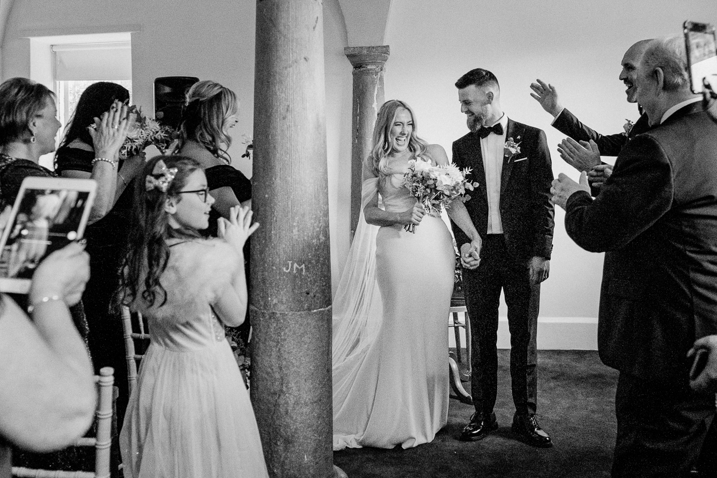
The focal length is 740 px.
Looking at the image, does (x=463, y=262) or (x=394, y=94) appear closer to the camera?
(x=463, y=262)

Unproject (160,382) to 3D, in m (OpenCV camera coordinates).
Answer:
(-0.66, 0.48, 2.51)

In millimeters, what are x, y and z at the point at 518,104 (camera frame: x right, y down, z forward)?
(1559, -1315, 7239)

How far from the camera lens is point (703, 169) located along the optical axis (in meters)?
2.29

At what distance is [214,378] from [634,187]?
151 centimetres

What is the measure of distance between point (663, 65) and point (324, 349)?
1.75 metres

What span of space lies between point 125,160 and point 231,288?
1738 millimetres

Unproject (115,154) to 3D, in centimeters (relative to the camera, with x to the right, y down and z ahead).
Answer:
(-100, -35, 305)

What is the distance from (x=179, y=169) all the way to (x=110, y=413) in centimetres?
95

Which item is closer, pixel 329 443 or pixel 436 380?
pixel 329 443

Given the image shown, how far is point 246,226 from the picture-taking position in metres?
2.77

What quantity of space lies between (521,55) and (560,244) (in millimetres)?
1888

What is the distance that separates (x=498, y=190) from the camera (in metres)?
4.84

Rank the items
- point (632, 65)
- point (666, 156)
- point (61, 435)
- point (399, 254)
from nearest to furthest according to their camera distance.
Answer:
point (61, 435) → point (666, 156) → point (632, 65) → point (399, 254)

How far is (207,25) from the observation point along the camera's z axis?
7863mm

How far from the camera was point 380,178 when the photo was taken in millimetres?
4784

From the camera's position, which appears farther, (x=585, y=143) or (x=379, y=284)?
(x=379, y=284)

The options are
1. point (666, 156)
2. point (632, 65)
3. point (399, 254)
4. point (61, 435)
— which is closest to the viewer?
point (61, 435)

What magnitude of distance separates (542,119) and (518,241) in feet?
9.74

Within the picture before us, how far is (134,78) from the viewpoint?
7997 millimetres

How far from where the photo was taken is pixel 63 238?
4.36 ft

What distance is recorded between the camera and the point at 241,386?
8.53 feet

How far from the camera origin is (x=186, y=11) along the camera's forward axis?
788 cm
